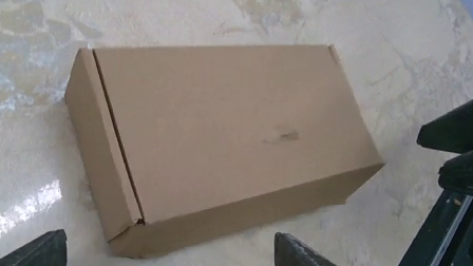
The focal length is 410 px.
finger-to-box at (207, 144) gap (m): 0.078
